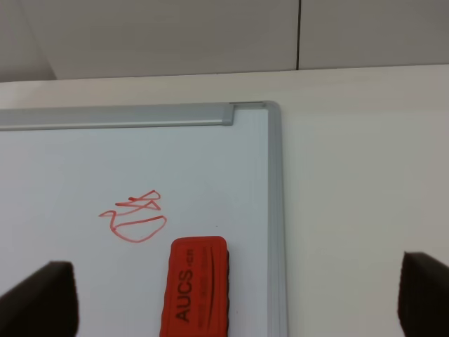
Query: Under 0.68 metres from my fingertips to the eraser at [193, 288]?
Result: yes
